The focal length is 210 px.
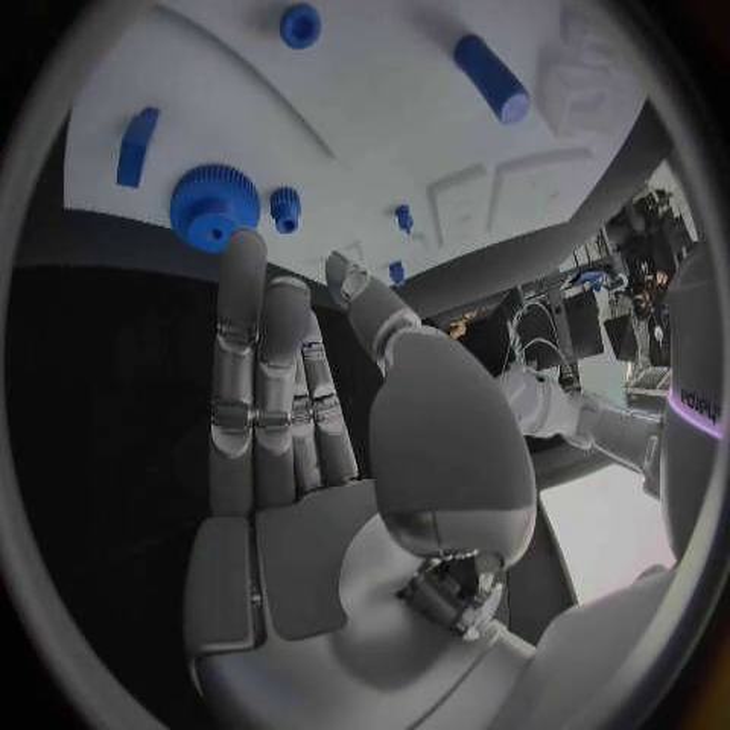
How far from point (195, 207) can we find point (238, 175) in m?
0.03

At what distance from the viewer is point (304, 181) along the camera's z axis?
0.389 ft

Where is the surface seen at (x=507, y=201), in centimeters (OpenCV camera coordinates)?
(16.1, -14.2, 16.2)

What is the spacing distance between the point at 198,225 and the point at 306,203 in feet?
0.26

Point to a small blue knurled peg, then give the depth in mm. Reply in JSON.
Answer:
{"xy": [285, 207], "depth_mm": 114}

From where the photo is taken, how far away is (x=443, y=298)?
525 millimetres

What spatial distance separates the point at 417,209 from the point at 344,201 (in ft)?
0.24

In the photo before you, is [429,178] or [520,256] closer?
[429,178]

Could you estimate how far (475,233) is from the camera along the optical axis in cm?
21.7

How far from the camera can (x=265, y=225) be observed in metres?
0.14

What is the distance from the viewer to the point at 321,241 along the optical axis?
188 millimetres

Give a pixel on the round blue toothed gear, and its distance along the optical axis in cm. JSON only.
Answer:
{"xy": [213, 207], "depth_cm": 9.0}

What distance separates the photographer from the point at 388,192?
0.15 m

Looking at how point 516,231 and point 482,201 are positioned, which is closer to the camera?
point 482,201

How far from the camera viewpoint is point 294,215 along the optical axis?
0.12 meters

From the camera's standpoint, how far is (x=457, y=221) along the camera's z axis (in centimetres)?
18.5

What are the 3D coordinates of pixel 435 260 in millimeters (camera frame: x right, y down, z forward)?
(117, -127, 286)

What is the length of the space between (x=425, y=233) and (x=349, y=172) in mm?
124

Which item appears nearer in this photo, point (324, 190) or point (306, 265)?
point (324, 190)
